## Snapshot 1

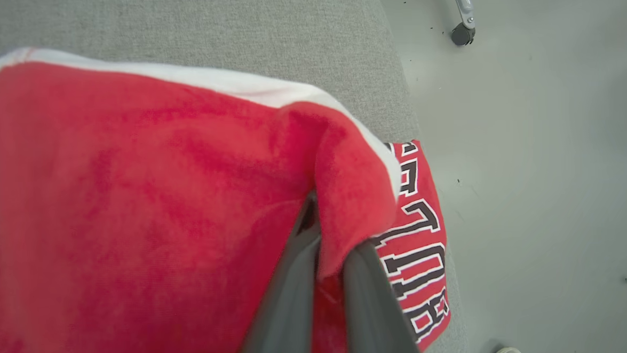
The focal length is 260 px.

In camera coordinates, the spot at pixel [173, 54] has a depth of 17cm.
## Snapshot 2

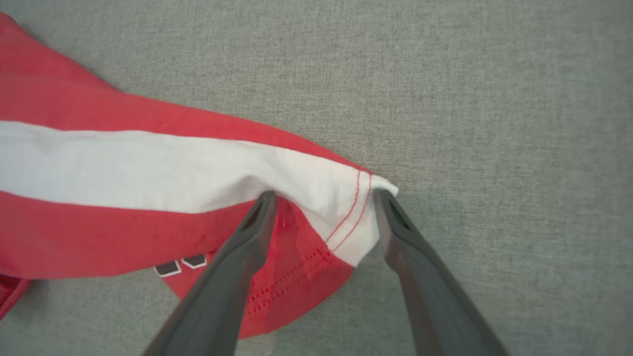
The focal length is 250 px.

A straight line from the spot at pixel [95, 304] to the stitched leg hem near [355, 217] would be 16cm long.
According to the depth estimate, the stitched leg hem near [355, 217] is 11cm from the camera.
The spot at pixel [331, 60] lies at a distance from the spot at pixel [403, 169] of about 6cm.
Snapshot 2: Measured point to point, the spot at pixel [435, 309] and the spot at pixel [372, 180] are 6cm apart.
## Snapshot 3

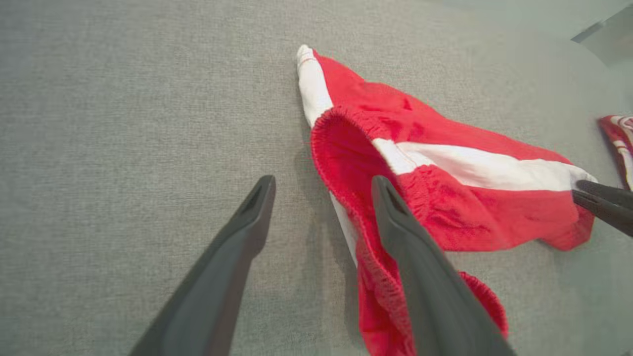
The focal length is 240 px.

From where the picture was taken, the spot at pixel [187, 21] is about 19cm away.
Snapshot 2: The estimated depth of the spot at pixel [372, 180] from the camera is 11cm.
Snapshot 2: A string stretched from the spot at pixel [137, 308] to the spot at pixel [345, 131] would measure 15cm.
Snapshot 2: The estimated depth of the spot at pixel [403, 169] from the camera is 11cm.
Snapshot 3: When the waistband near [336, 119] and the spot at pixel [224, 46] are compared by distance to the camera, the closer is the waistband near [336, 119].
